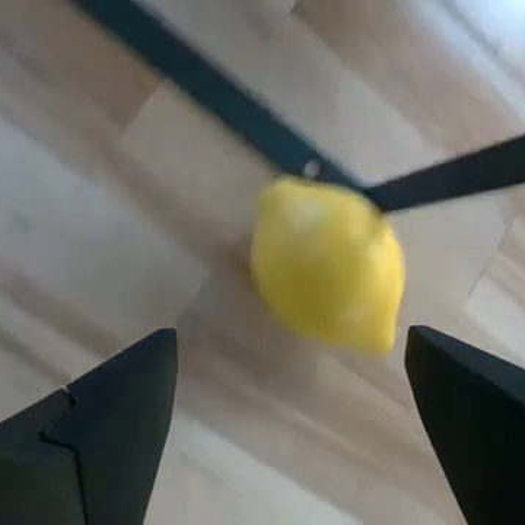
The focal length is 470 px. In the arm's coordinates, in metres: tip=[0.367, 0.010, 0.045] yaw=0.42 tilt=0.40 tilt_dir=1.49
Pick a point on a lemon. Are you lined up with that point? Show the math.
Lemon: at (327, 263)
Where the gripper would land: (255, 315)
Offset right in the image: about 0.013 m
Offset up in the image: about 0.018 m
Image right, in the arm's axes = (cos(yaw), sin(yaw)) = (cos(0.42), sin(0.42)) = (0.913, 0.408)
Image up, in the arm's axes = (-sin(yaw), cos(yaw)) = (-0.408, 0.913)
Move = offset right * image right + offset up * image up = 0.013 * (0.913, 0.408) + 0.018 * (-0.408, 0.913) = (0.005, 0.022) m
Goal = tip + move = (0.367, 0.010) + (0.005, 0.022) = (0.372, 0.032) m
Length of the move = sqrt(0.005^2 + 0.022^2) = 0.023 m
Lined up (within 0.02 m)? 0.023 >= 0.02, so no
